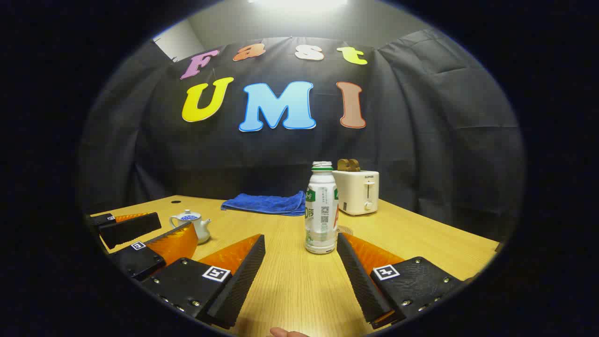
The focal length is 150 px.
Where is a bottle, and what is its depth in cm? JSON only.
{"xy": [321, 192], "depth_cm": 24.2}
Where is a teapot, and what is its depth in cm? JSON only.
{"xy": [188, 216], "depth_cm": 23.6}
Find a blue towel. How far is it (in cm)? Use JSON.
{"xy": [271, 205], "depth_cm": 52.9}
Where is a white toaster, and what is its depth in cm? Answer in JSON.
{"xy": [356, 183], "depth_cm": 44.5}
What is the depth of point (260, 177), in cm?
65.7
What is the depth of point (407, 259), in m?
0.177
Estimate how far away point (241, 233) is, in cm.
33.0
